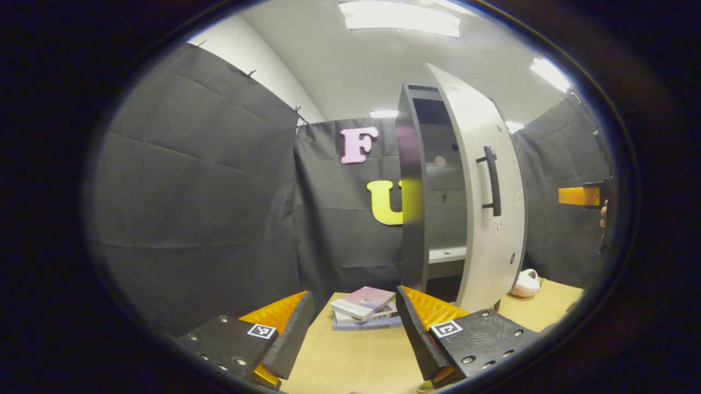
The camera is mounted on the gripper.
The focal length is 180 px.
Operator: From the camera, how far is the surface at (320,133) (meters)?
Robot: Roughly 1.32 meters
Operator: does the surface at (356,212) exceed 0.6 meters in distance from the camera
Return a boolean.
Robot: True
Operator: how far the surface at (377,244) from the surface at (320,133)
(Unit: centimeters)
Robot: Roughly 104 centimeters
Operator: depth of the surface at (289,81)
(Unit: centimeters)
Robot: Roughly 164 centimeters
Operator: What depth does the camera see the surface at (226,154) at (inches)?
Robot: Roughly 25 inches
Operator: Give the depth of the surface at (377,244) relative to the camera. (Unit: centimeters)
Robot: Roughly 101 centimeters
